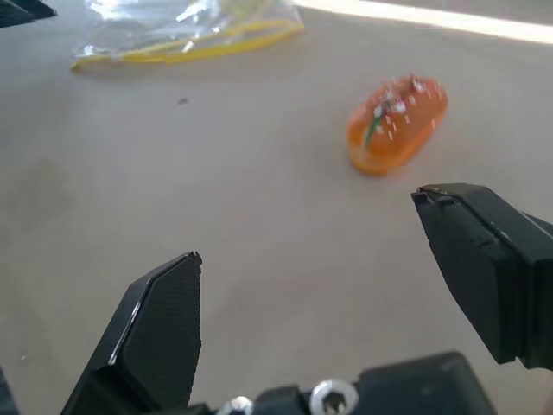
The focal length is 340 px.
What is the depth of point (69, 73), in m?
0.305
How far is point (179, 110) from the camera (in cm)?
28.6
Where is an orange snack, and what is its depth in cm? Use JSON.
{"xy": [390, 125], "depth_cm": 20.3}
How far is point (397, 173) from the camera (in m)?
0.223
